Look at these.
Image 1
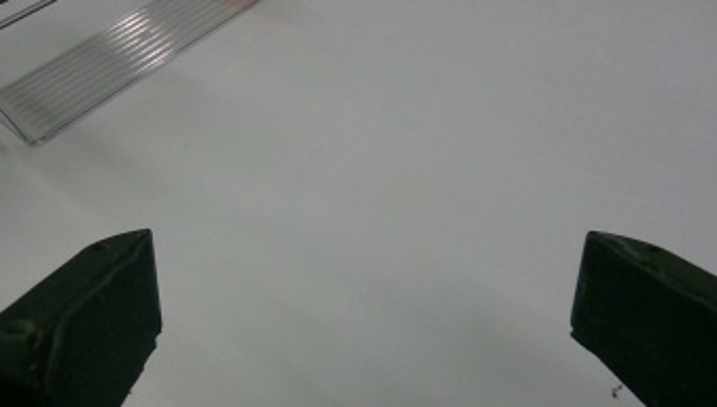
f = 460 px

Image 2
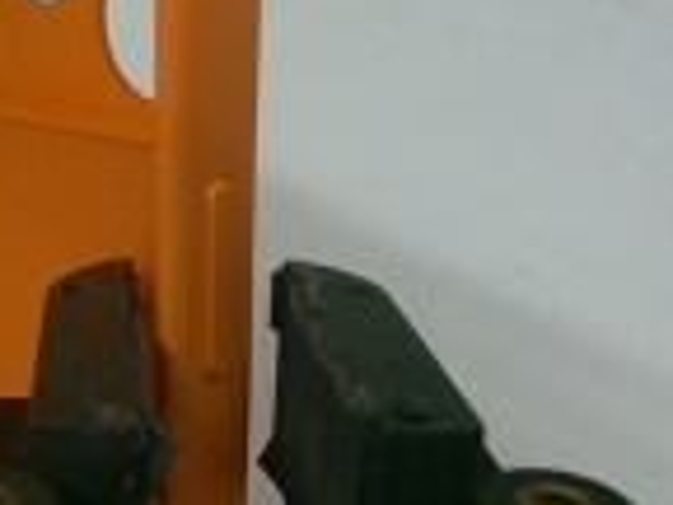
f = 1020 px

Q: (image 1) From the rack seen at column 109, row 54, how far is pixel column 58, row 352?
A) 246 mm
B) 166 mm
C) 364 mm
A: C
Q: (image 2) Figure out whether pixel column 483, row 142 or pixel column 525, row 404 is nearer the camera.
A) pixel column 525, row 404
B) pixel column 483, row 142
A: A
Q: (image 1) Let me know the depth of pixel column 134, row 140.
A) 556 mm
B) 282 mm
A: B
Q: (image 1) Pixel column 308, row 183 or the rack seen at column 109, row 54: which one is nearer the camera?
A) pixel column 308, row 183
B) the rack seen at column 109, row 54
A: A
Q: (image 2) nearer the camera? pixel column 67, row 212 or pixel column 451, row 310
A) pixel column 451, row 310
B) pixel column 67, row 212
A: B
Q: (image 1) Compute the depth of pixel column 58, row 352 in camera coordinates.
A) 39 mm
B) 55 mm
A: B
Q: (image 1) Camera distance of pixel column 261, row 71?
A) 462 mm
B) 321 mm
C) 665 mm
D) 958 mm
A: B
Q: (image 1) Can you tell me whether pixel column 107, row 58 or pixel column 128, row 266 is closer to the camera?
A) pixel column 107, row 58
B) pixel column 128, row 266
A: B
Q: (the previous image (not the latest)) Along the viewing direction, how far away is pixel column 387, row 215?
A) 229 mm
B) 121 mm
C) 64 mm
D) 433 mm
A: A
